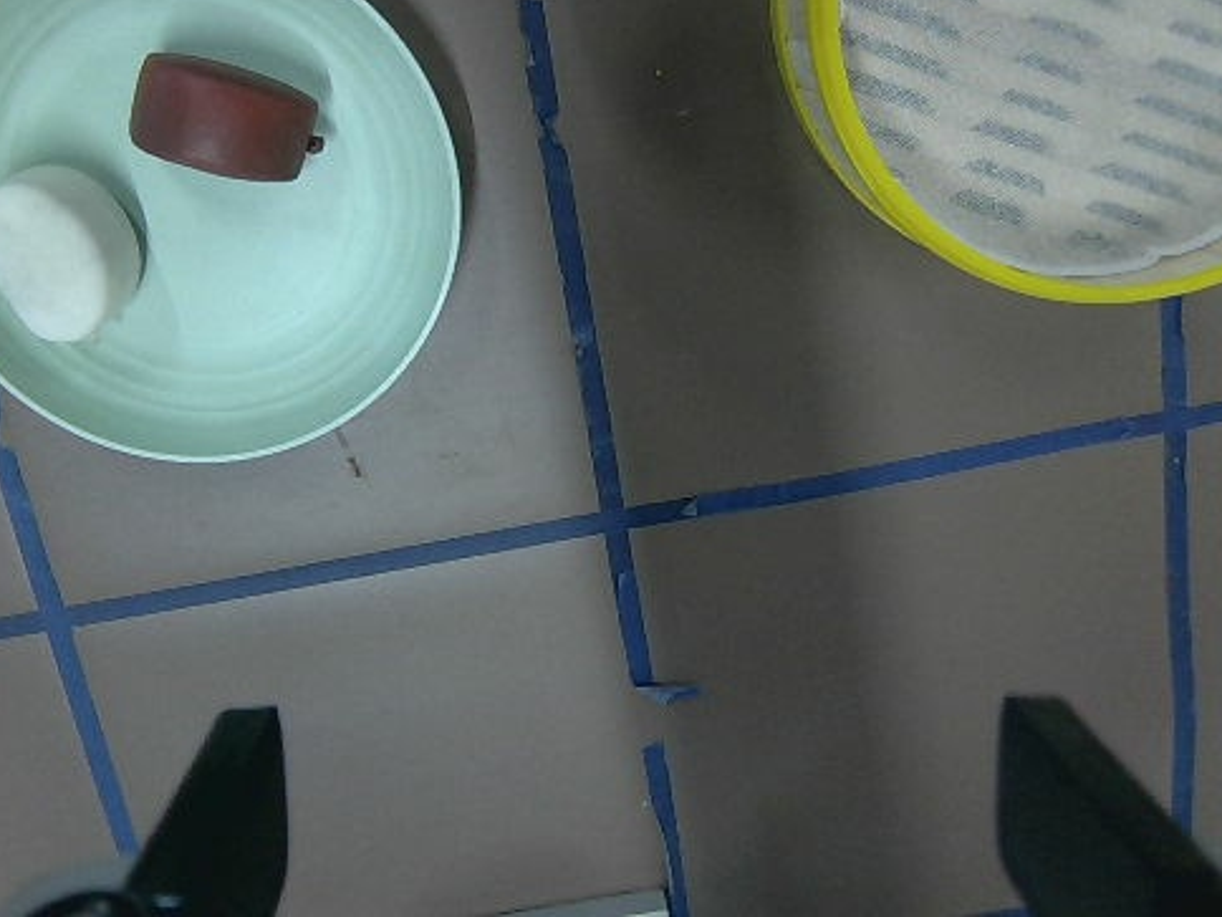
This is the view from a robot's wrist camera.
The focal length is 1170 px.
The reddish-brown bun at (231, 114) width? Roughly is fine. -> 4 cm
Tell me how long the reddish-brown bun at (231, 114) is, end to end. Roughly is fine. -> 7 cm
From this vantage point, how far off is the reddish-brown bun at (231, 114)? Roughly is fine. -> 40 cm
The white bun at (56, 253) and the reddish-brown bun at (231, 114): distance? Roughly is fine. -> 8 cm
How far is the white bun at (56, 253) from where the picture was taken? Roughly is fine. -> 41 cm
